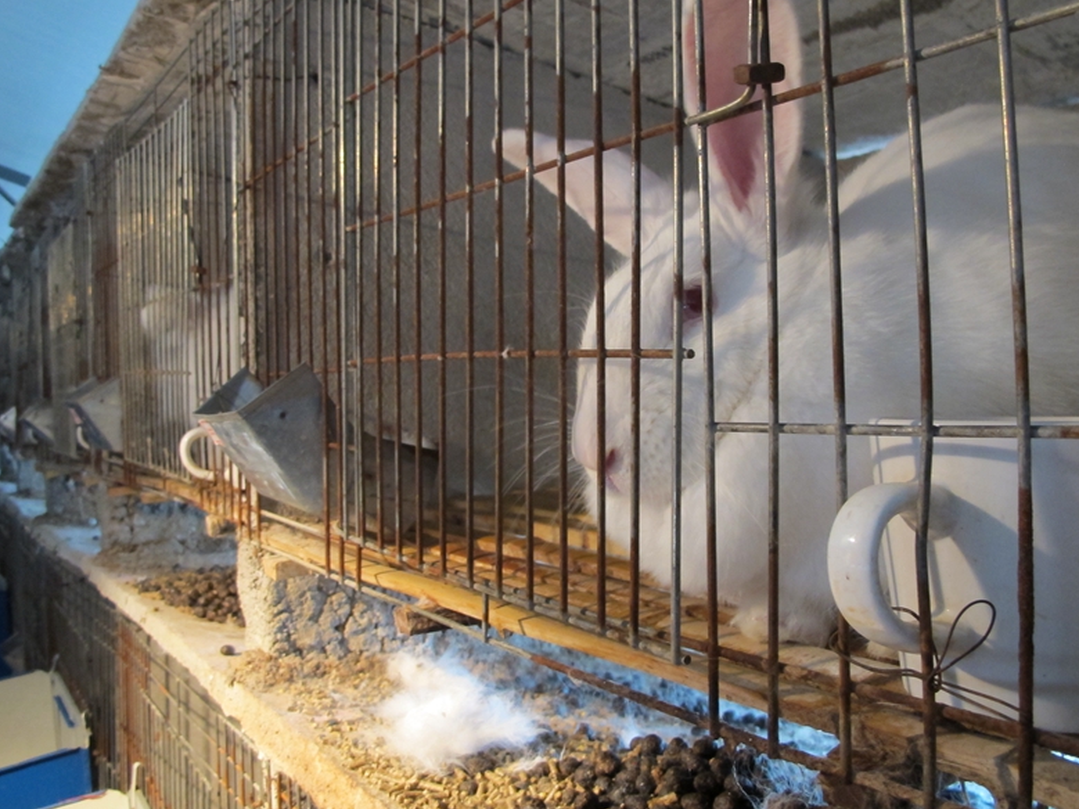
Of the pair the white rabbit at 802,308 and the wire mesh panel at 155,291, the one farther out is the wire mesh panel.
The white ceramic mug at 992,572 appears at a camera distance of 289mm.
